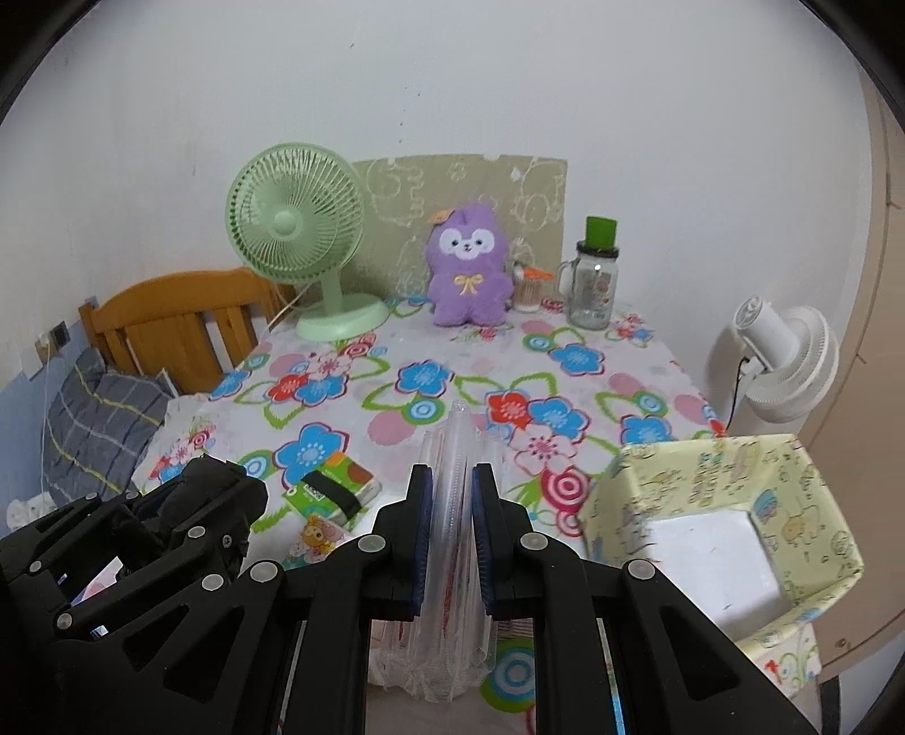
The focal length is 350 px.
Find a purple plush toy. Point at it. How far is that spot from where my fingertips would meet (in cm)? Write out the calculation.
Where the fingertips would meet: pixel (452, 483), depth ~ 12.9 cm
Purple plush toy: pixel (466, 254), depth ~ 53.3 cm
Ahead = object depth - fingertip depth = 53.3 - 12.9 = 40.4 cm
Right of the fingertips ~ 2.7 cm
Down from the fingertips ~ -25.2 cm
Straight-line distance = sqrt(ahead**2 + right**2 + down**2) = sqrt(40.4**2 + 2.7**2 + (-25.2)**2) = 47.7 cm
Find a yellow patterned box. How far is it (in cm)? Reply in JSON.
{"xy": [721, 483], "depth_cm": 21.2}
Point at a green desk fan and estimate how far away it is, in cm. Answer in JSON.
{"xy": [293, 205], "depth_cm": 37.9}
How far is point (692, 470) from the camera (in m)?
0.205
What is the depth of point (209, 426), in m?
0.377
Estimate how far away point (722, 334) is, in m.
0.666
